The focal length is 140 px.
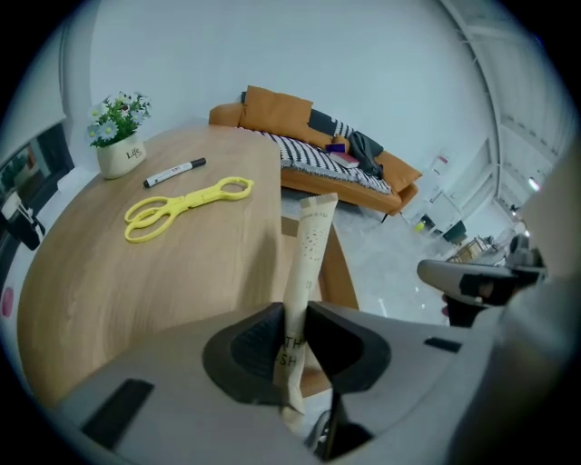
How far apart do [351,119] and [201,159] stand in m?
1.457

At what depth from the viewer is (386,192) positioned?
0.996 metres

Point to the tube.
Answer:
[309,244]

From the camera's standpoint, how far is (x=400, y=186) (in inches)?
40.04

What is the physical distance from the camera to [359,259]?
919 millimetres

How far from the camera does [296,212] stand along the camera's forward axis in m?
0.997

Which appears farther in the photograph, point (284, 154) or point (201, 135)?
point (284, 154)

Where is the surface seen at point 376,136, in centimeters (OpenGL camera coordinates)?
(91.3, 106.6, -117.5)

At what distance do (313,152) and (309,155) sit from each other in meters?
0.100

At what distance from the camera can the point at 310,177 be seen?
81.4cm

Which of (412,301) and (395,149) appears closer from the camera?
(412,301)

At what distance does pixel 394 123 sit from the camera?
1049 millimetres

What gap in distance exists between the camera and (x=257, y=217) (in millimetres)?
225

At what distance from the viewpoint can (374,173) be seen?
1.028m

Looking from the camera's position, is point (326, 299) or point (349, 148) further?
point (349, 148)

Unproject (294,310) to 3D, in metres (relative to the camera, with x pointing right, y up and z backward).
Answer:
(0.002, -0.058, -0.097)

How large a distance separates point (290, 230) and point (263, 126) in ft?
2.940

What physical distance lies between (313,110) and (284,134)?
41.9 cm
